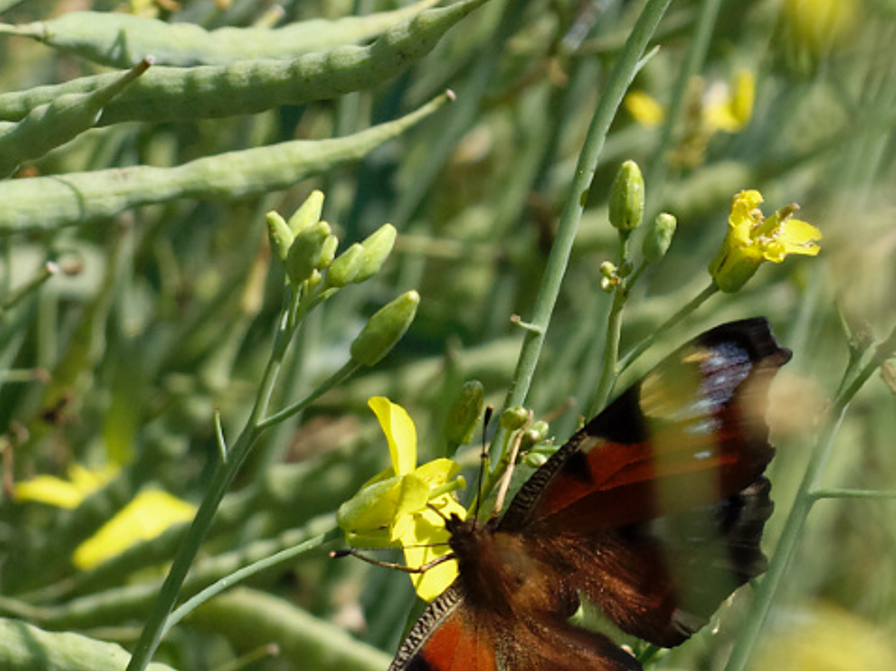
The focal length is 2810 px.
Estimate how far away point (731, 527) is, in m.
0.235
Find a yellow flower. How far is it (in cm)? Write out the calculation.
Position in the image: (406, 504)
Edges: (378, 393), (425, 596)
Size in the image = sqrt((425 - 378)^2 + (596 - 393)^2) = 208 px
Real size ≈ 1.6 cm
Depth = focal length * real size / size in the image = 2810 * 1.6 / 208 = 21.6 cm
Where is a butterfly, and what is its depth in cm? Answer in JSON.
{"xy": [525, 592], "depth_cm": 24.8}
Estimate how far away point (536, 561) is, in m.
0.250
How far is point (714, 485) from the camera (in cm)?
23.4
